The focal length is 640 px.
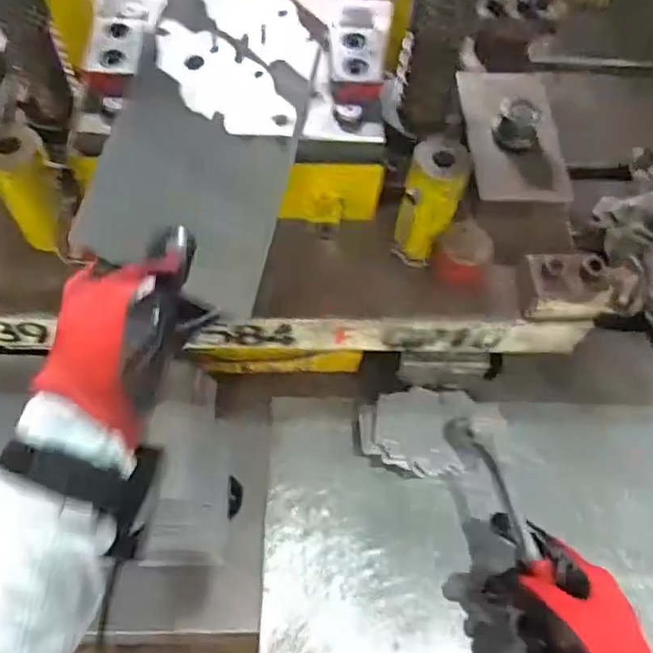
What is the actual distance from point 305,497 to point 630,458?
0.968ft

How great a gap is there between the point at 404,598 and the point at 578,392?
0.247 m

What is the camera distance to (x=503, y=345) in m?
0.541

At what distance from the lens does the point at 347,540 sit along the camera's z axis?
54.7 centimetres

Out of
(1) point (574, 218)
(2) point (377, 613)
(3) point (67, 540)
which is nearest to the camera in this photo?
(3) point (67, 540)

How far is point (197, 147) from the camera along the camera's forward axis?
1.400 feet

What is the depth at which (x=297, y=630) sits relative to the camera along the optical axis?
0.507 meters

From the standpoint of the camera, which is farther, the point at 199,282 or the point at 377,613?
the point at 377,613

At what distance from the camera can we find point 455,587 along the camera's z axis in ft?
1.738

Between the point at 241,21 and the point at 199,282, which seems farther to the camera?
the point at 241,21

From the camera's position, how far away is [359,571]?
0.534 meters

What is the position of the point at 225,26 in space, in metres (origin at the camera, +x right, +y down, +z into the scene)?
(-0.081, -0.241, 0.524)

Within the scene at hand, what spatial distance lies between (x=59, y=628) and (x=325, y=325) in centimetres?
28.7

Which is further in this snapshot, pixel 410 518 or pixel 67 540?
pixel 410 518

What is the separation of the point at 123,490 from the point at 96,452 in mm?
39

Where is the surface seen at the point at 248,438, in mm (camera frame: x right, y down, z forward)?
(-70, 101, 567)

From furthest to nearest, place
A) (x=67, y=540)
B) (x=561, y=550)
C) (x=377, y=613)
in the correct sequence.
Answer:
(x=377, y=613) > (x=561, y=550) > (x=67, y=540)

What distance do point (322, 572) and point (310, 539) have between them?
30mm

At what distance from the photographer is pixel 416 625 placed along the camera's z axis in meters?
0.518

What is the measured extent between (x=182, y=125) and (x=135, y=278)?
0.124 m

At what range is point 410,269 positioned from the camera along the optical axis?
539 millimetres

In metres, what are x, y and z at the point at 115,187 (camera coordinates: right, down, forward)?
(-0.127, -0.083, 0.387)

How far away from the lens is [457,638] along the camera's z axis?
51.5 cm
